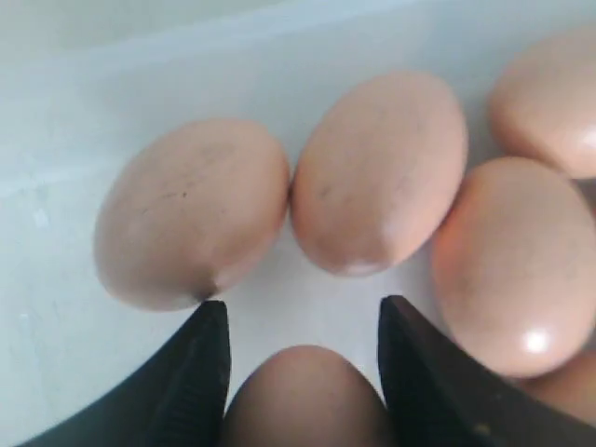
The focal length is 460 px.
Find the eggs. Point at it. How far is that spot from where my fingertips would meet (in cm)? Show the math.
Where the fingertips would meet: at (302, 334), depth ≈ 12.0 cm
Eggs: at (372, 177), depth ≈ 11.4 cm
Ahead = object depth - fingertip depth = 11.4 - 12.0 = -0.6 cm
Right of the fingertips ≈ 1.7 cm
Down from the fingertips ≈ -4.1 cm
Straight-line distance = √(ahead² + right² + down²) = √((-0.6)² + 1.7² + (-4.1)²) = 4.5 cm
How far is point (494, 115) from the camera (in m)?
0.135
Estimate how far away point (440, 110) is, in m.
0.120
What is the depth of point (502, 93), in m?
0.131
